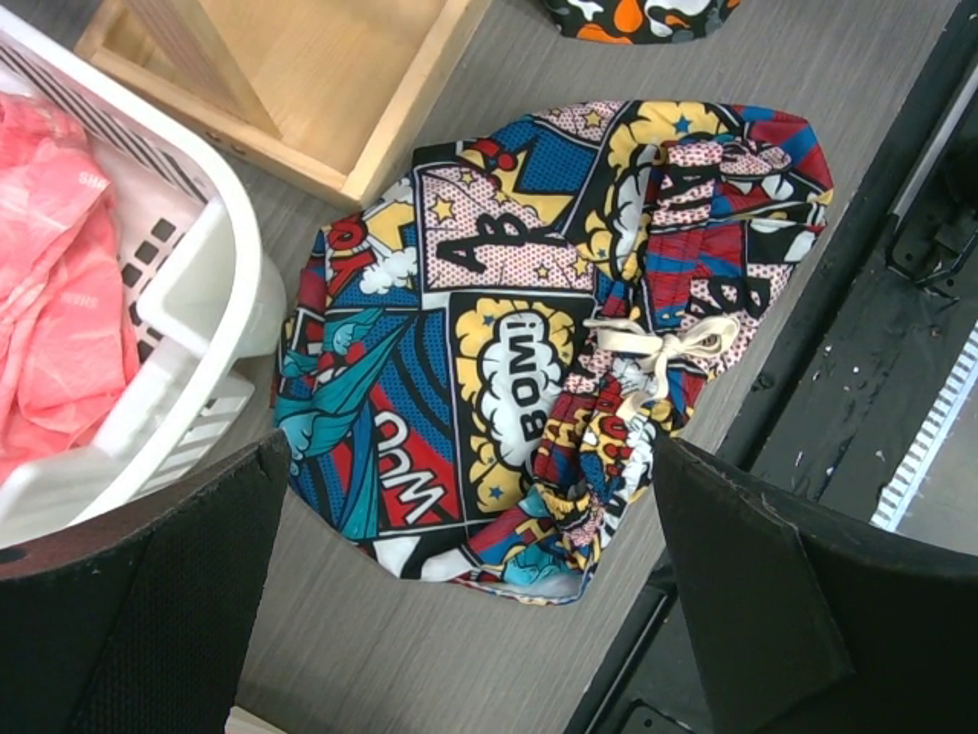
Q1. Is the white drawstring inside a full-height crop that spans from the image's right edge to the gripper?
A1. yes

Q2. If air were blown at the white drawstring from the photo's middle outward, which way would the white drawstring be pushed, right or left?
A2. right

